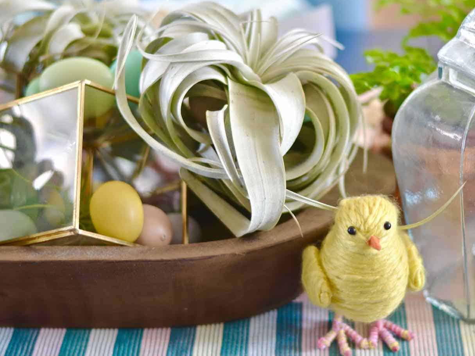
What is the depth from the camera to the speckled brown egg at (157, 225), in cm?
111.2
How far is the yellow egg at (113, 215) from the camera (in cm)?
108.4
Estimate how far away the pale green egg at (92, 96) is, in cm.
114.6
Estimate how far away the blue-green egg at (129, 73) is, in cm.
116.1
